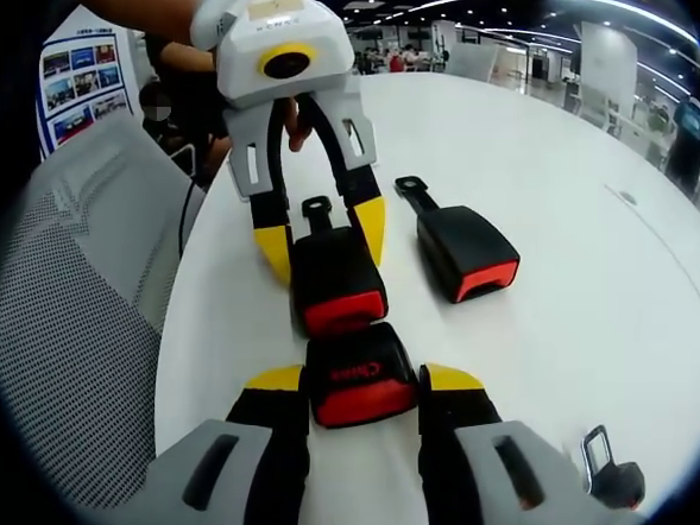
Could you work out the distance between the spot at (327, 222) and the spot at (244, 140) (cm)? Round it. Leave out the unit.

10

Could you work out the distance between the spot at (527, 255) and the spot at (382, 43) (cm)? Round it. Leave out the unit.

634

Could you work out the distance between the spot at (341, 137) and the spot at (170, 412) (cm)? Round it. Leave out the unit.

22

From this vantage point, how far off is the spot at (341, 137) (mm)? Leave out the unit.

145

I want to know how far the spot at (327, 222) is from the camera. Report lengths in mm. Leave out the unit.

217

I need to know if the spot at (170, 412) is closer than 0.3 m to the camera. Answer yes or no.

Yes.

